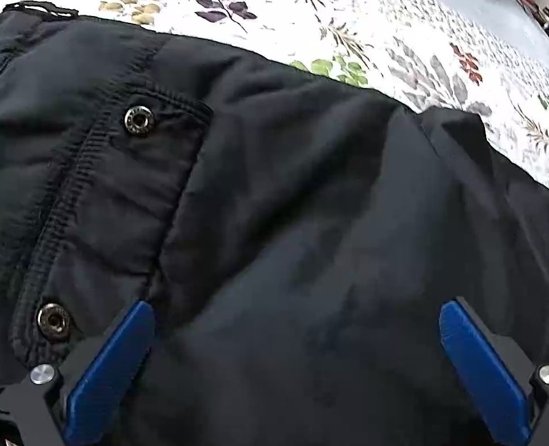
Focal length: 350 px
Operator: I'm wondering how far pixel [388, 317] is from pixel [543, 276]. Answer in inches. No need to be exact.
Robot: My estimate is 6 inches.
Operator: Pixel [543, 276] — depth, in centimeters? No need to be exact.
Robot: It's roughly 19 centimeters from the lens.
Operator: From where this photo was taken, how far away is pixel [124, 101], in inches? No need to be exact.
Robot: I'd estimate 5 inches.
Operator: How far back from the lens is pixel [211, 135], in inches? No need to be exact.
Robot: That's 6 inches.
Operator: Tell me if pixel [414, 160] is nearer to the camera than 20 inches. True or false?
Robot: true
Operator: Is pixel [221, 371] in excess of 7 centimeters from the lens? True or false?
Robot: true
